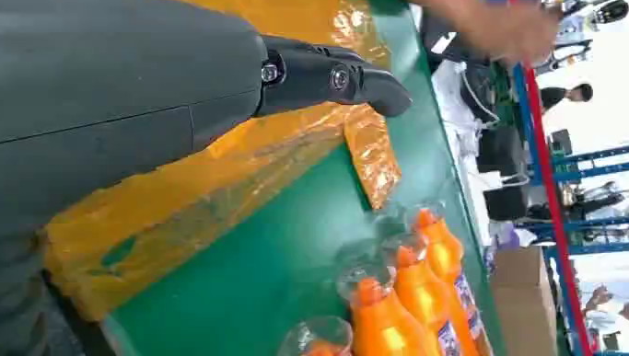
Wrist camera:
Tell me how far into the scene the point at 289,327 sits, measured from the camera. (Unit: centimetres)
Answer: Approx. 32.6 cm.
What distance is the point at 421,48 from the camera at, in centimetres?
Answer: Approx. 79.8 cm.
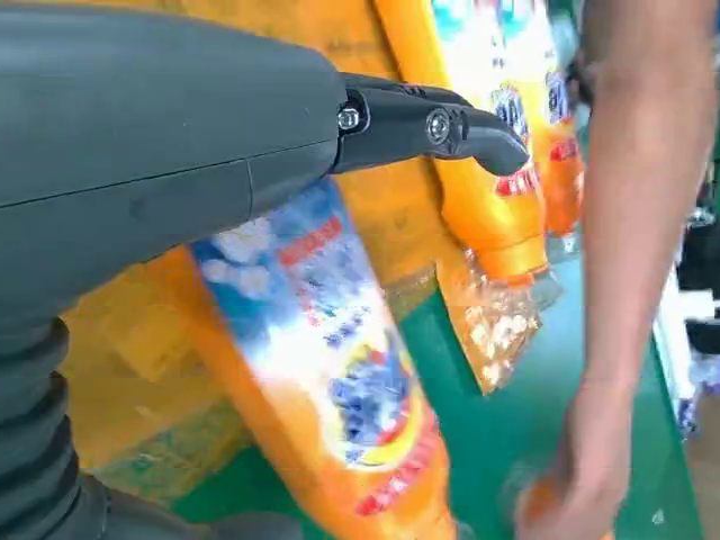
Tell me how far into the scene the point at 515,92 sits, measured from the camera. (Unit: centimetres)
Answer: Approx. 33.4 cm.
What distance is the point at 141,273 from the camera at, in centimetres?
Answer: Approx. 21.3 cm.
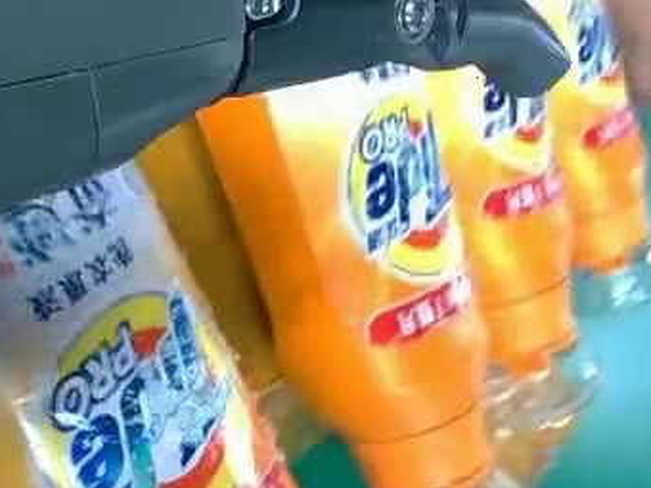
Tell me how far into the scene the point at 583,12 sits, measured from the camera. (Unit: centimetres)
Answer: Approx. 36.5 cm.
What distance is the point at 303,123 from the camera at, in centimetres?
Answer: Approx. 24.5 cm.
